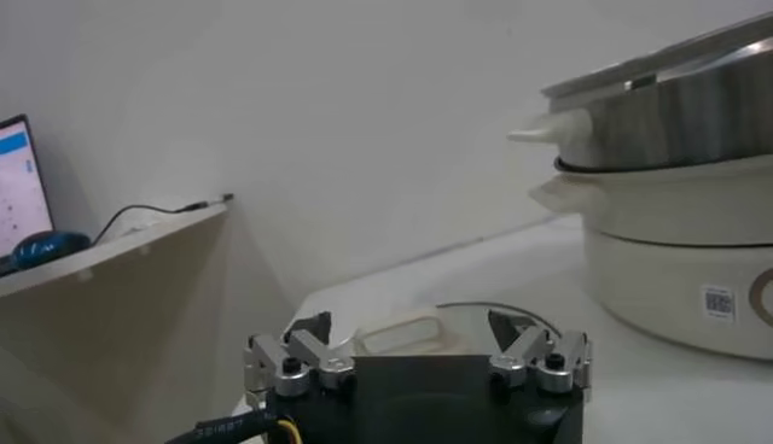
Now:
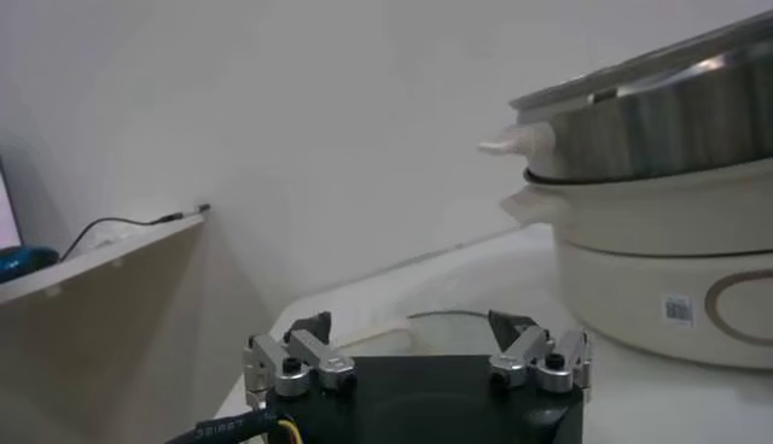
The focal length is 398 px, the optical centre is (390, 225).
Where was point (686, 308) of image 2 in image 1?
[728, 300]
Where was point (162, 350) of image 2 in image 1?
[185, 337]
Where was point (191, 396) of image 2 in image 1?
[212, 383]
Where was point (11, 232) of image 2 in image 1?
[44, 218]
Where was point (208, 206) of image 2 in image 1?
[231, 196]
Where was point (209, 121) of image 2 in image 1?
[234, 111]
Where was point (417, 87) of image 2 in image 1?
[441, 79]
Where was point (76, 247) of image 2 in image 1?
[106, 233]
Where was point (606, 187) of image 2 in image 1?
[644, 175]
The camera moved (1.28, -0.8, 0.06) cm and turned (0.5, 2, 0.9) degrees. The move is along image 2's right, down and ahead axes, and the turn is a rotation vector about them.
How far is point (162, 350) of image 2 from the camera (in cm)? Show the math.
In image 1: (185, 337)
Lens distortion: small
Corrected for the turn = (185, 337) rotated by (-0.5, -2, -0.9) degrees = (168, 346)
Parallax in x = 168 - 162 = 6 px, too small to triangulate
Depth by eye ≈ 78.4 cm
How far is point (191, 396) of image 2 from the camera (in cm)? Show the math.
In image 1: (212, 383)
Lens distortion: small
Corrected for the turn = (212, 383) rotated by (-0.5, -2, -0.9) degrees = (197, 393)
Parallax in x = 197 - 191 = 6 px, too small to triangulate
Depth by eye ≈ 80.7 cm
